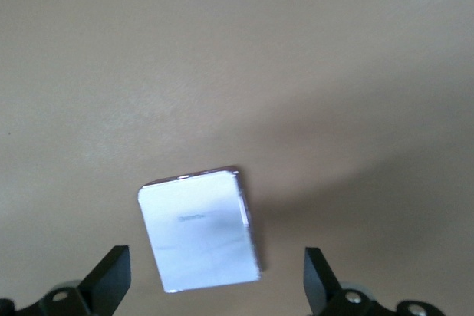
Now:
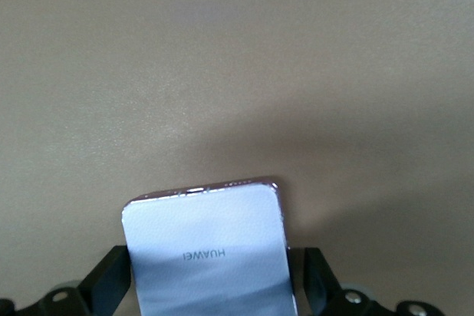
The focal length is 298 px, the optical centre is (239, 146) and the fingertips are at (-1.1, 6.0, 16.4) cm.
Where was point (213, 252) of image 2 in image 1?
[196, 216]
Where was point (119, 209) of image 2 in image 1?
[135, 191]
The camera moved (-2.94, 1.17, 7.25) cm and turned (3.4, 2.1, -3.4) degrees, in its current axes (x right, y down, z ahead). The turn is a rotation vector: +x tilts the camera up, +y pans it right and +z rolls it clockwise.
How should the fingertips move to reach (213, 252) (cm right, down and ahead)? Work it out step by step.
In image 1: (196, 216)
Lens distortion: small
Corrected for the turn = (196, 216) rotated by (-3.4, -2.1, 3.4) degrees = (179, 232)
Parallax in x = 179 - 213 = -34 px
Pixels from centre = 179 - 239 = -60 px
Depth = (focal length * move right - pixels from centre * move ahead) / parallax = (298 * (-2.94) - (-60) * 7.25) / (-34) = (-876.12 - (-435)) / (-34) = -441.12 / (-34) = 13.0 cm
Right of the camera = (x - centre x) * depth / focal length = (213 - 239) * 13.0 / 298 = -1.1 cm
Down from the camera = (y - centre y) * depth / focal length = (252 - 146) * 13.0 / 298 = 4.6 cm
Offset = (right, down, depth) - fingertips = (-1.1, 4.6, 13.0) - (-1.1, 6.0, 16.4) = (0.0, -1.4, -3.4) cm
If I closed now, would that point be between the fingertips? maybe
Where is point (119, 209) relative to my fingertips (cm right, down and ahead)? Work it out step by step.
In image 1: (135, 191)
Lens distortion: small
Corrected for the turn = (135, 191) rotated by (-3.4, -2.1, 3.4) degrees = (118, 203)
Parallax in y = 203 - 209 = -6 px, too small to triangulate
Depth by eye ≈ 15.6 cm
Right of the camera = (x - centre x) * depth / focal length = (119 - 239) * 15.6 / 298 = -6.3 cm
Down from the camera = (y - centre y) * depth / focal length = (209 - 146) * 15.6 / 298 = 3.3 cm
Offset = (right, down, depth) - fingertips = (-6.3, 3.3, 15.6) - (-1.1, 6.0, 16.4) = (-5.2, -2.7, -0.8) cm
If I closed now, would that point be between the fingertips? no
